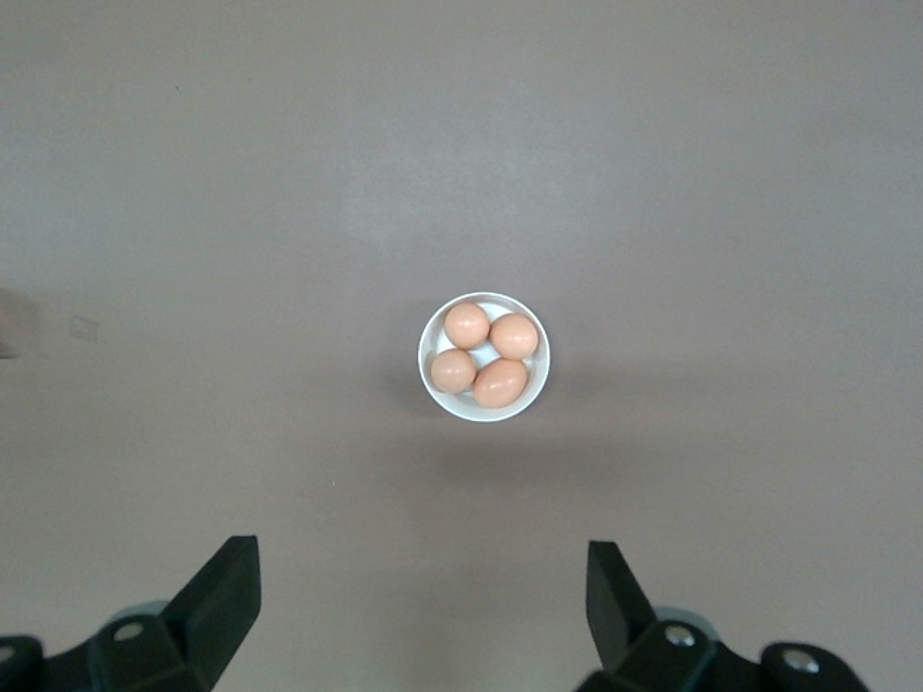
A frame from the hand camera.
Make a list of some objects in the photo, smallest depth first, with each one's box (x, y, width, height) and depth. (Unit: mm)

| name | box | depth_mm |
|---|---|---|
| brown egg | [490, 313, 48, 47] | 493 |
| brown egg | [444, 303, 46, 46] | 496 |
| brown egg | [430, 349, 46, 45] | 503 |
| brown egg | [473, 359, 55, 49] | 505 |
| white bowl | [418, 293, 133, 129] | 525 |

